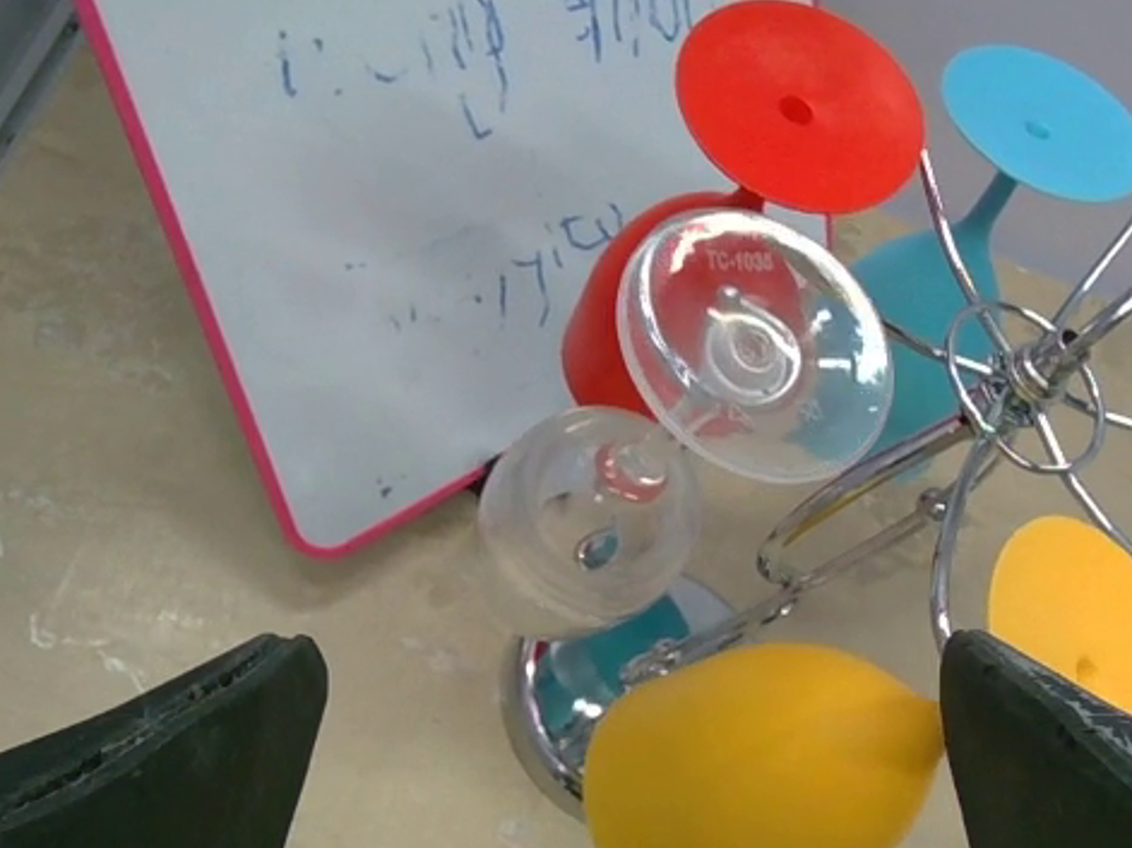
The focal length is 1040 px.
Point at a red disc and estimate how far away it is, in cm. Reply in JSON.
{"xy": [796, 92], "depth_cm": 29.6}
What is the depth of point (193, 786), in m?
0.109
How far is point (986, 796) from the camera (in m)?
0.126
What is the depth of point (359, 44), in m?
0.432
